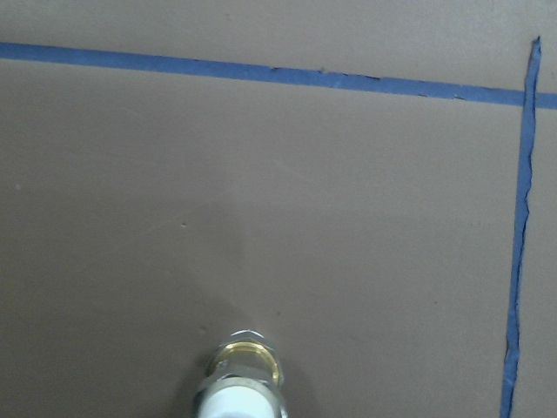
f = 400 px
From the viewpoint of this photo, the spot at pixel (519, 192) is 10.2 in away.
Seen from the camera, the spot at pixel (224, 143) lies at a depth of 9.8 in.
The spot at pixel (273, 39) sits 9.9 in from the camera.
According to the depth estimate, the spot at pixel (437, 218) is 10.1 in from the camera.
